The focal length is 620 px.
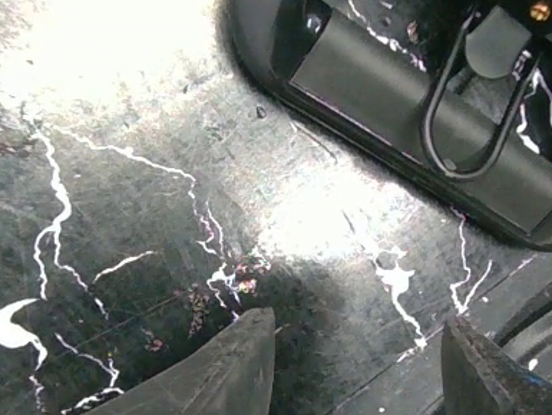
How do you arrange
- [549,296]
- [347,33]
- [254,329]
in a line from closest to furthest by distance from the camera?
[254,329] < [347,33] < [549,296]

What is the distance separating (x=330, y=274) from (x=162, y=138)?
0.062 m

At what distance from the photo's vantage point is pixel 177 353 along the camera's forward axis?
0.581ft

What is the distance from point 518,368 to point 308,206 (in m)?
0.092

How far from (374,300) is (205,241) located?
0.055 meters

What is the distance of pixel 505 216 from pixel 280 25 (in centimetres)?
8.6

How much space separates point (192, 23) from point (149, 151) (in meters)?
0.036

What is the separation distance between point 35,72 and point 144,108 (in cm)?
2.7

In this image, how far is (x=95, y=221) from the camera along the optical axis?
171 millimetres

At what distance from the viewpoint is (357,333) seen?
189mm

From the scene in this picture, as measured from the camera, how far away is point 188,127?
0.176 m

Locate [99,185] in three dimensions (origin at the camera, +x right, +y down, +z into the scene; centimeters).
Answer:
(-4.5, -0.5, 17.1)

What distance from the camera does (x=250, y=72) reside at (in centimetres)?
17.8

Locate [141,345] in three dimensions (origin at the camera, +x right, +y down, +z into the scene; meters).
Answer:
(-0.036, 0.038, 0.175)

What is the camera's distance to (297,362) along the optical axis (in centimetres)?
18.5

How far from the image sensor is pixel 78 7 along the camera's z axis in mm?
168

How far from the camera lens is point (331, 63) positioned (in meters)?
0.163

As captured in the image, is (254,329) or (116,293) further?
(116,293)

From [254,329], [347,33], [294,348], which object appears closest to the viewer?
[254,329]

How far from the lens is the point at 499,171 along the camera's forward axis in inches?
6.87

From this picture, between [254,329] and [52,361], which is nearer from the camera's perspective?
[254,329]

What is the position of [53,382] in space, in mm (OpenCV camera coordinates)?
(-58, 47, 170)

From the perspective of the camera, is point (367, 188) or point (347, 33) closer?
point (347, 33)
